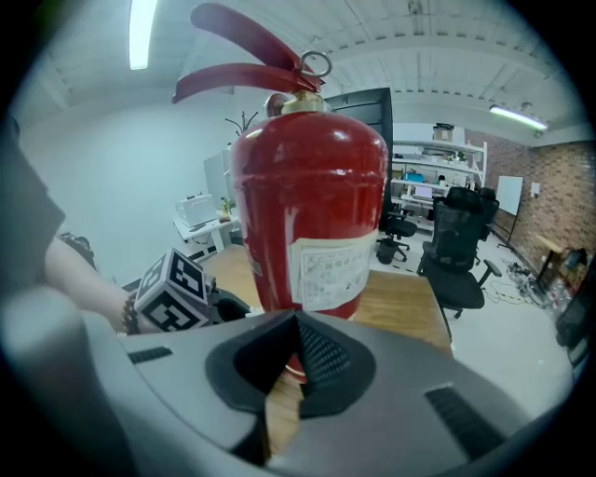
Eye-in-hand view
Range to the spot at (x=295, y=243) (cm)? 7.7
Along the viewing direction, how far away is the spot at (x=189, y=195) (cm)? 174.2
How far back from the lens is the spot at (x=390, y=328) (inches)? 11.4
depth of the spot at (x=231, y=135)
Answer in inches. 76.3
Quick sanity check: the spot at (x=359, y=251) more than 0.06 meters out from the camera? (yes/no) Yes
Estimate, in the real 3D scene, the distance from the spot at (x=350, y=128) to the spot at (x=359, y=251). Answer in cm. 7.2
